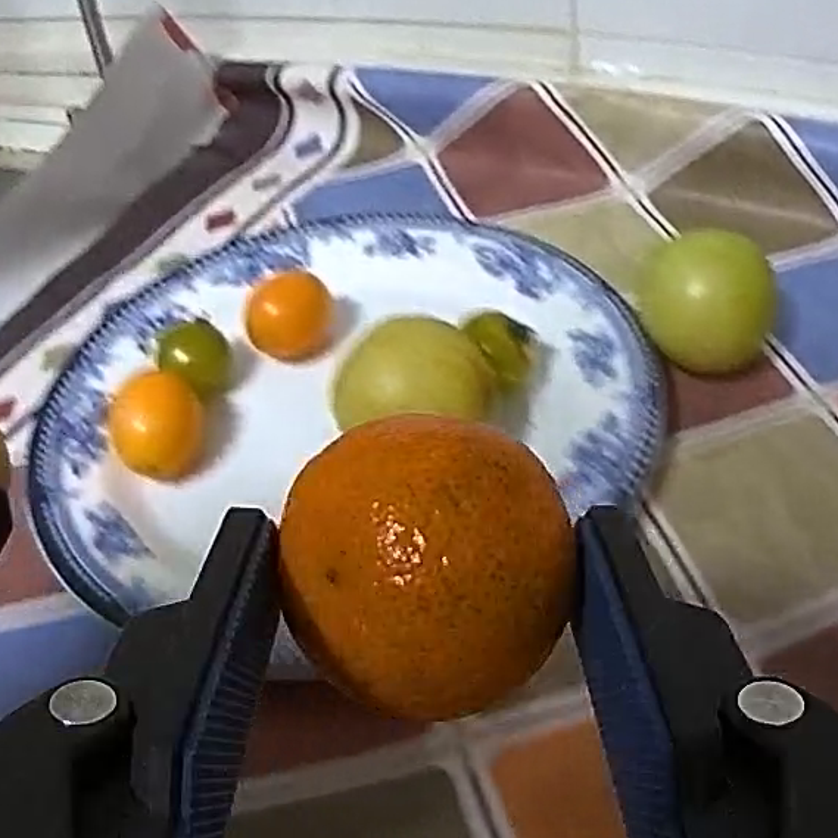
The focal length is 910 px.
The breadth of the orange seen at (423, 532) is about 3.7 centimetres.
The breadth of the large green fruit seen at (709, 299) is about 4.8 centimetres.
